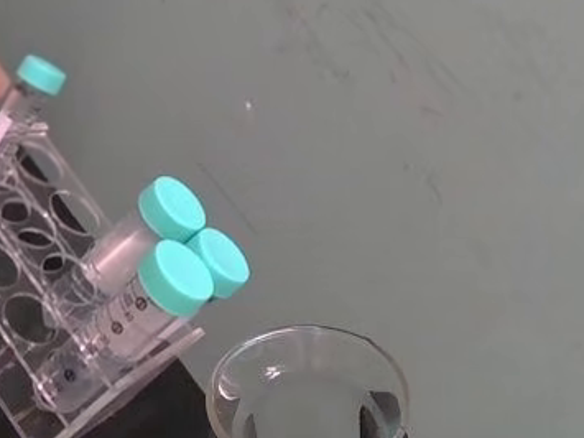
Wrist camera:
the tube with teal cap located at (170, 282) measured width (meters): 0.031
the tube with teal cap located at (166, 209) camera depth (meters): 0.311
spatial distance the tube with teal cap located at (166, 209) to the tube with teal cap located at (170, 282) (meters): 0.047
